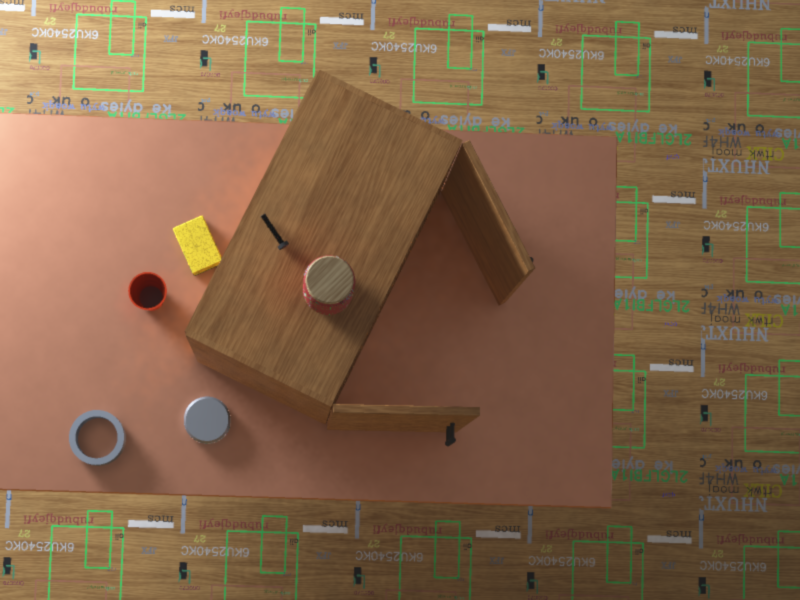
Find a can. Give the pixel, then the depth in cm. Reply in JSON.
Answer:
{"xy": [207, 420], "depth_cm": 378.8}

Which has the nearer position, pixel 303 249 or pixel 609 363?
pixel 303 249

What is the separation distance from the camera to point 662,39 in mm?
4614

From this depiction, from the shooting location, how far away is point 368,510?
4453 millimetres

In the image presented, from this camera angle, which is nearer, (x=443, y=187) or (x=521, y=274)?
(x=521, y=274)

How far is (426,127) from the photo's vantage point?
3.425 m

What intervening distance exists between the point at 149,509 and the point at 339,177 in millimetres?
1283

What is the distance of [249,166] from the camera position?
3.884 m

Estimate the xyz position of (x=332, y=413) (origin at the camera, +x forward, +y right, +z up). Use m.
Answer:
(3.393, -0.110, -0.185)

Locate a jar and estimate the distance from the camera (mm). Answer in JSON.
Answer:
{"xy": [328, 285], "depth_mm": 3247}

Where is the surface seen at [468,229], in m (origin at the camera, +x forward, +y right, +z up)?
(3.788, 0.125, 0.128)

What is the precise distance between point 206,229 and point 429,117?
888mm

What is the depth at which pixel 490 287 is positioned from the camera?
386.4 cm

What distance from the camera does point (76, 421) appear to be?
3.762 metres

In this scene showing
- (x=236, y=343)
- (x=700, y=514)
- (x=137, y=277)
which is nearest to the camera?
(x=236, y=343)

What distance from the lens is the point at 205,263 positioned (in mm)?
3822

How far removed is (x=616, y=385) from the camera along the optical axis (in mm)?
4515

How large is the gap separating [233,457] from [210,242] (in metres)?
0.397

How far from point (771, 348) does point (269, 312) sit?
1554mm
